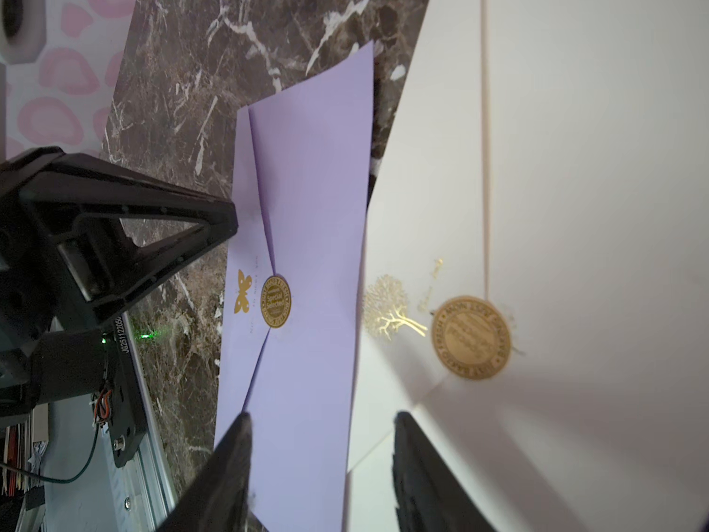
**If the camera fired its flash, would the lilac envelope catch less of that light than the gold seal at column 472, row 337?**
Yes.

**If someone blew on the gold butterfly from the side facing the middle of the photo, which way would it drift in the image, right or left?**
Left.

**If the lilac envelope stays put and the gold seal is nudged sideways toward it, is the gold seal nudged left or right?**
Left.

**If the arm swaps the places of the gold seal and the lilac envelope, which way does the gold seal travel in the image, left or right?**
Left.

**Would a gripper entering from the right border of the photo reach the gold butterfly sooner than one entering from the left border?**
No.

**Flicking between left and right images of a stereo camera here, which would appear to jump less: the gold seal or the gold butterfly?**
The gold butterfly.

